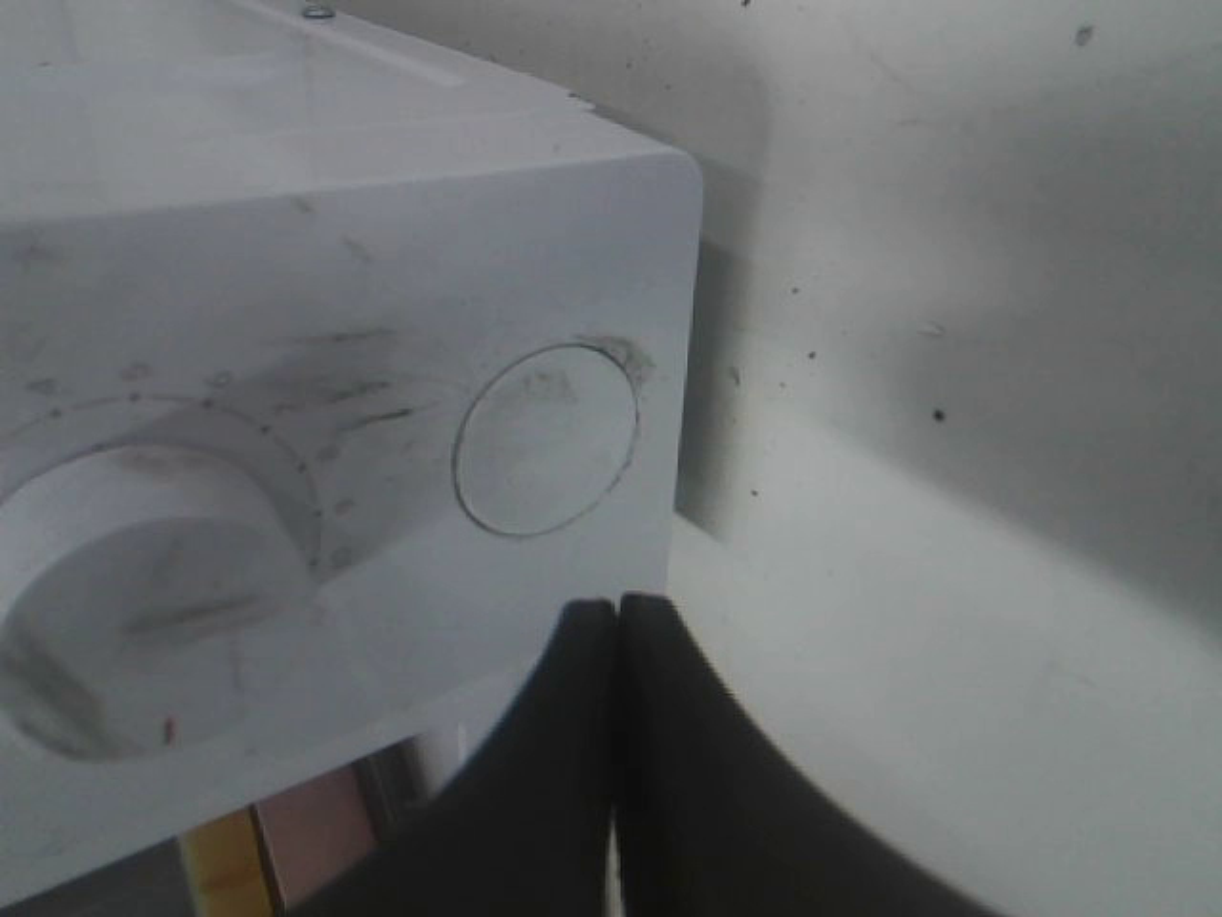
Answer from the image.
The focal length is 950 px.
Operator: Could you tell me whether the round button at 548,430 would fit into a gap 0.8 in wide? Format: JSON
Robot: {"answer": false}
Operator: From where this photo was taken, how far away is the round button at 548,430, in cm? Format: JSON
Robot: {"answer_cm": 15.6}
